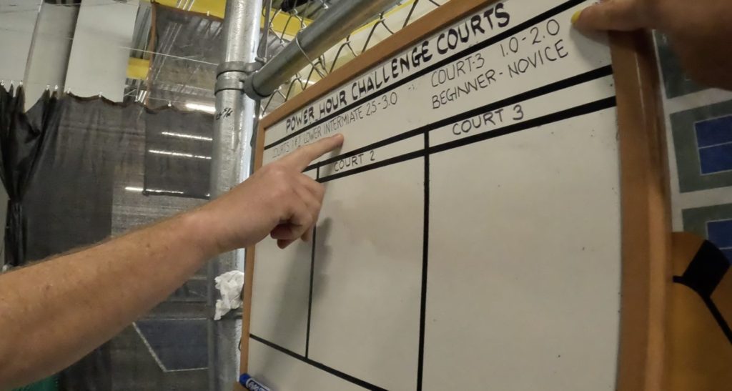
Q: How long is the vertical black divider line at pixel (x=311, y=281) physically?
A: 0.258 m
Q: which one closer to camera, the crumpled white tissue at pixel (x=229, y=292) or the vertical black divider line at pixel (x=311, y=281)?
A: The vertical black divider line
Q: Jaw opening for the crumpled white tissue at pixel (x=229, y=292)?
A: 0.048 m
